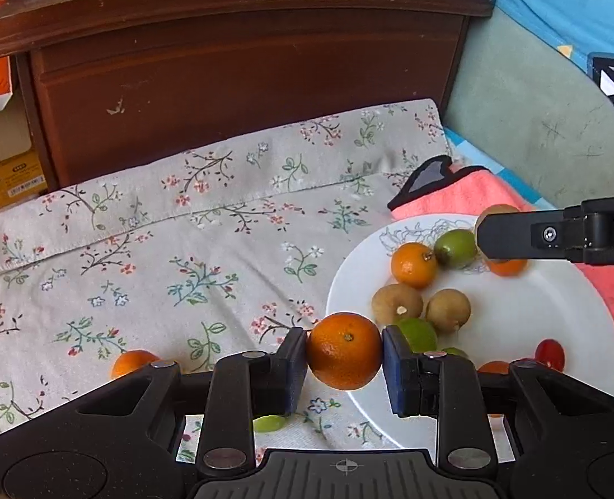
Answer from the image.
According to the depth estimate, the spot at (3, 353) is 215 millimetres from the camera.
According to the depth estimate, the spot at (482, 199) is 322 millimetres from the camera.
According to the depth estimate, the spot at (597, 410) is 67 millimetres from the camera.
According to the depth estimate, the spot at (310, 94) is 372 millimetres from the camera.
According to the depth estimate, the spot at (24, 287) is 256 millimetres from the camera.
